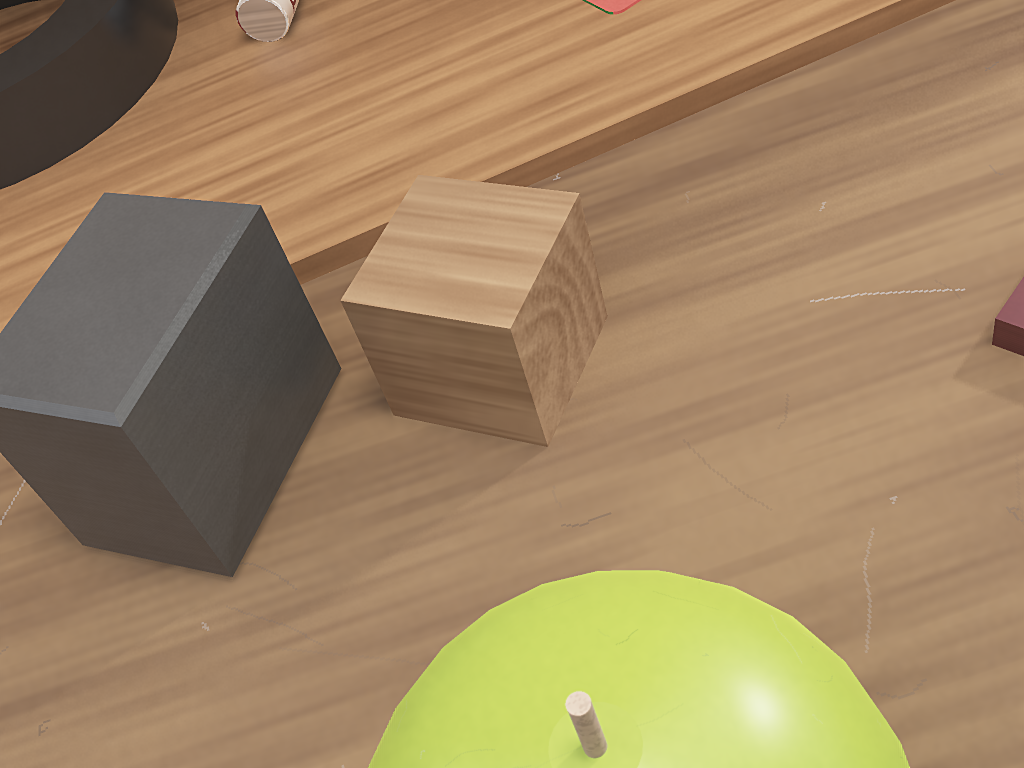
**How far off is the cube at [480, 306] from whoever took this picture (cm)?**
21 cm

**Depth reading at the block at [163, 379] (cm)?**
20 cm

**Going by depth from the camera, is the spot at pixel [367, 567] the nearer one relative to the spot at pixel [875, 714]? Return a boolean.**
false

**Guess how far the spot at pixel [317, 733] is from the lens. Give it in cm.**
20 cm

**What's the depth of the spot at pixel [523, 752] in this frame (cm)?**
13 cm

